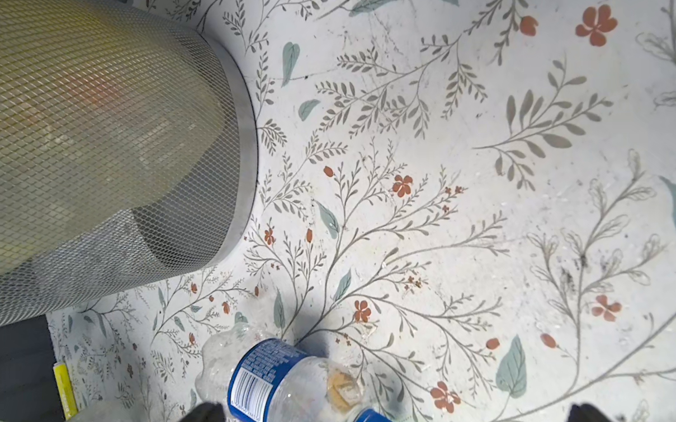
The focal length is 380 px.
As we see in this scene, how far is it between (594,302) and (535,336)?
0.035 metres

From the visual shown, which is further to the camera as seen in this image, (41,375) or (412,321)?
(41,375)

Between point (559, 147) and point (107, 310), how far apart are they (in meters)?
0.600

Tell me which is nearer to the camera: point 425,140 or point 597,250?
point 597,250

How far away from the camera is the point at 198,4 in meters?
0.374

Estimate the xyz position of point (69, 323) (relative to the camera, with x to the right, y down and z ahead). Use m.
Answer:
(-0.420, 0.168, 0.680)

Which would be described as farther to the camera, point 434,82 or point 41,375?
point 41,375

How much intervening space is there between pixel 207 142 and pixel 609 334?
286 mm

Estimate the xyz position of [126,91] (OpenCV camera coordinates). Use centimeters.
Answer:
(-13.0, -7.0, 26.4)

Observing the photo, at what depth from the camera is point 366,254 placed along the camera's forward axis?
260 mm

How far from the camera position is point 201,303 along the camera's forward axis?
410 mm

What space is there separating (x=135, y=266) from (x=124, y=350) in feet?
0.992

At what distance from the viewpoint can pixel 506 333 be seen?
196mm

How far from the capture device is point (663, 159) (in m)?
0.143

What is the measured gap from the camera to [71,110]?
0.241 meters

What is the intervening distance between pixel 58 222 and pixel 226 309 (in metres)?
0.164

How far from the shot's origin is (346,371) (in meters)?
0.269

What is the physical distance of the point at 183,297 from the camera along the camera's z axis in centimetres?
43.2

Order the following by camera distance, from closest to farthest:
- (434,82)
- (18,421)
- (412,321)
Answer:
(434,82) < (412,321) < (18,421)

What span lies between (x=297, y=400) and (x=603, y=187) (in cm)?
21.1

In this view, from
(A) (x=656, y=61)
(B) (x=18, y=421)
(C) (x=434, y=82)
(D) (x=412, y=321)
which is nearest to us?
(A) (x=656, y=61)

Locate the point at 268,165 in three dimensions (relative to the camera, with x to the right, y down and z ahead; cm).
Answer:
(-5.5, -3.5, 32.4)

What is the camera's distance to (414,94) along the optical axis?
226 millimetres
